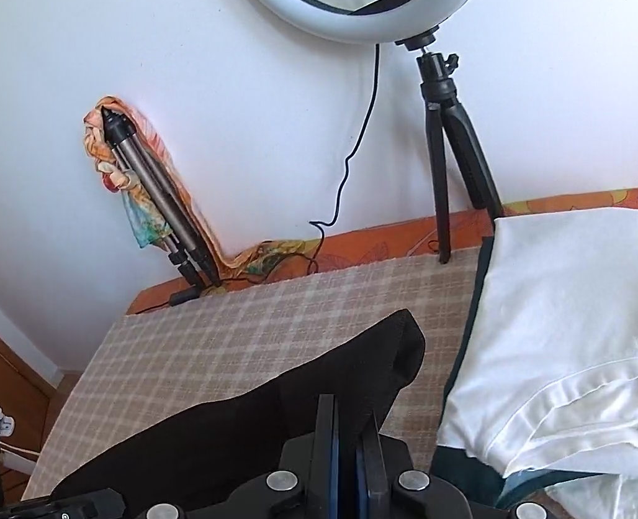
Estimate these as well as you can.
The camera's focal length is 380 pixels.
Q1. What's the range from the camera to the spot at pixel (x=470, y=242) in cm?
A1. 39.0

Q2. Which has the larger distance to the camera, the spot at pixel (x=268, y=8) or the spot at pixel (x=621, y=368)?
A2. spot at pixel (x=268, y=8)

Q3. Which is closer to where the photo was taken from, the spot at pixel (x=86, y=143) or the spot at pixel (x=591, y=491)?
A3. spot at pixel (x=591, y=491)

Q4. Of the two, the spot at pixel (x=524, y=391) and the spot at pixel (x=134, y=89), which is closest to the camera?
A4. spot at pixel (x=524, y=391)

